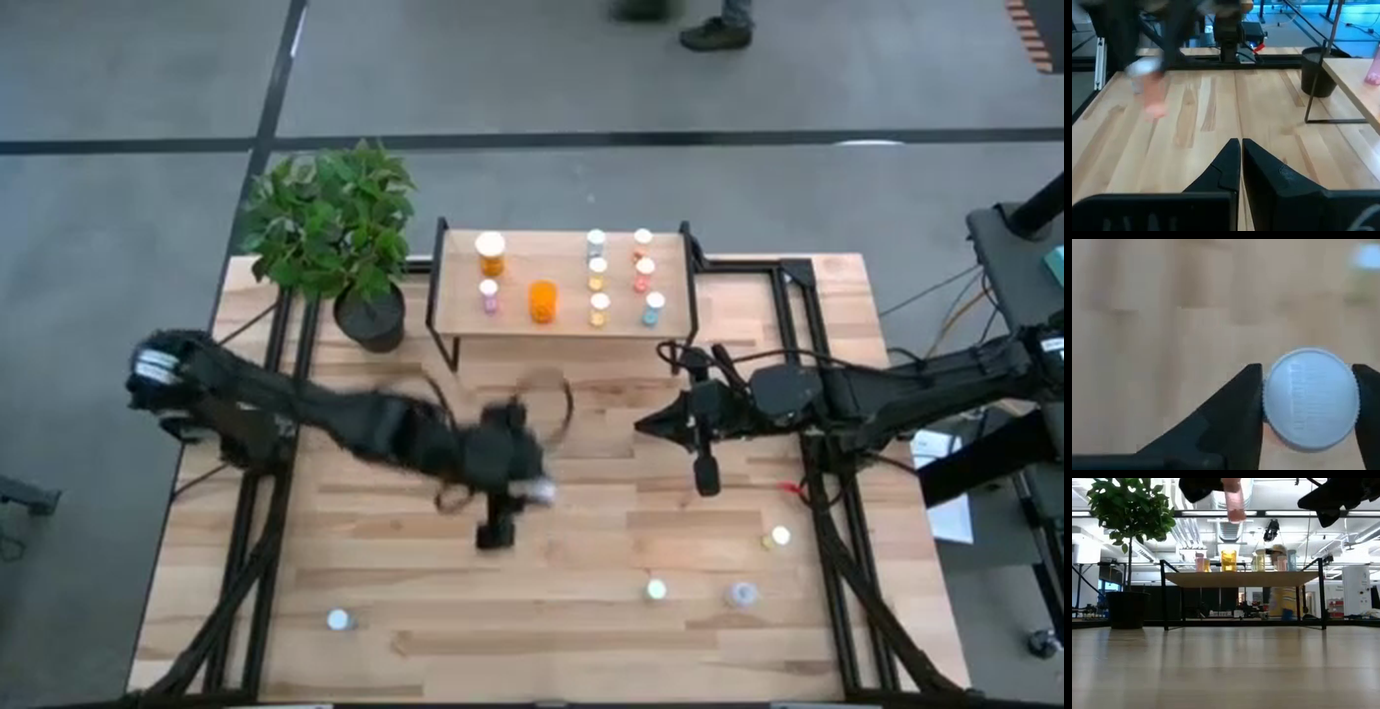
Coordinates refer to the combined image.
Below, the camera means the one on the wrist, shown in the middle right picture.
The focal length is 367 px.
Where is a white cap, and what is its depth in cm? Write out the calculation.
Location: (1313, 399)
Endpoints: (1311, 347), (1311, 451)
Apparent span = 451 - 347 = 104 px
Physical span ≈ 2.6 cm
Distance from the camera = focal length · physical span / apparent span = 367 · 2.6 / 104 = 9.2 cm
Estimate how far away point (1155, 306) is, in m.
0.339
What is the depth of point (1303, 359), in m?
0.096
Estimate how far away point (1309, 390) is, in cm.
9.2
